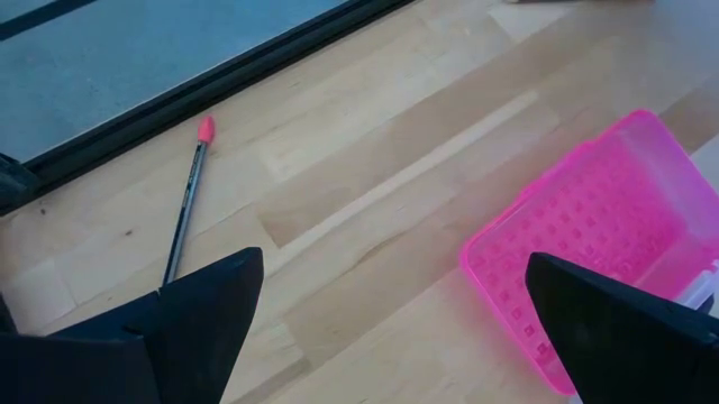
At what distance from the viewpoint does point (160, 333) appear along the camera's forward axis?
62 mm

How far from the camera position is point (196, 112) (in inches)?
12.73

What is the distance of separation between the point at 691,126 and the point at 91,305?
0.56 m

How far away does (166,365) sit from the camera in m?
0.07

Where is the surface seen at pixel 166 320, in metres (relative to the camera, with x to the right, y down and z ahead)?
(-0.035, 0.020, 0.065)

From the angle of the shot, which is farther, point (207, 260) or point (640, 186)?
point (640, 186)

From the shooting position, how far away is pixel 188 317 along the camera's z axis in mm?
70

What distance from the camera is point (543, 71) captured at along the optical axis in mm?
365

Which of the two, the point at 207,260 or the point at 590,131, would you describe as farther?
the point at 590,131

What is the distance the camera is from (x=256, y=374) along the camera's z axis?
0.889ft

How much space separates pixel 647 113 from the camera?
11.90 inches

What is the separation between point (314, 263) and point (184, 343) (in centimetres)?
22.8

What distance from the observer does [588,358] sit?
0.269ft

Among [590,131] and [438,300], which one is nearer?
[438,300]

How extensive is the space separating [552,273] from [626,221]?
0.953 feet

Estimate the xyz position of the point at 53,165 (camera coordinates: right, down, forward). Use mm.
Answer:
(-251, -33, 292)

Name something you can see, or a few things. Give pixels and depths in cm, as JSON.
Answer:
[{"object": "pen", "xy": [185, 208], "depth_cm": 29.9}]

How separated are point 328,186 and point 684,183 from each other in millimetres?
309
